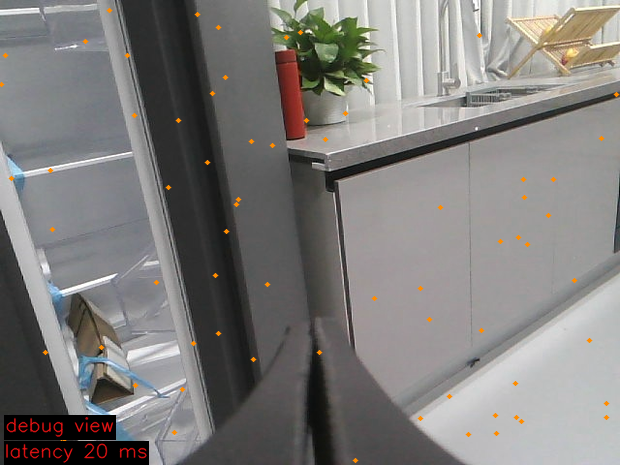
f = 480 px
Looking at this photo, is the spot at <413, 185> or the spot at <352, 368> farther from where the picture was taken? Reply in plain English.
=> Given the spot at <413, 185> and the spot at <352, 368>, the farther one from the lens is the spot at <413, 185>.
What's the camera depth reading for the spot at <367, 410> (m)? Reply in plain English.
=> In this image, the depth of the spot at <367, 410> is roughly 0.08 metres.
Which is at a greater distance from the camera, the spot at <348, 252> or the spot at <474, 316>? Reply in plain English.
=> Of the spot at <348, 252> and the spot at <474, 316>, the more remote from the camera is the spot at <474, 316>.
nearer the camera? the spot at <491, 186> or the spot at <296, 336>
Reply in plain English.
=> Of the spot at <491, 186> and the spot at <296, 336>, the one in front from the camera's view is the spot at <296, 336>.
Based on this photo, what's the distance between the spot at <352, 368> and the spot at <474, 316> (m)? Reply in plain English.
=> From the spot at <352, 368> to the spot at <474, 316> it is 1.72 metres.
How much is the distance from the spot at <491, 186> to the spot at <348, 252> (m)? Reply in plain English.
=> The actual distance between the spot at <491, 186> and the spot at <348, 252> is close to 0.63 metres.
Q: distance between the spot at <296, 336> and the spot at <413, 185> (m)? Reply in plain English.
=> The real-world distance between the spot at <296, 336> and the spot at <413, 185> is approximately 1.28 metres.
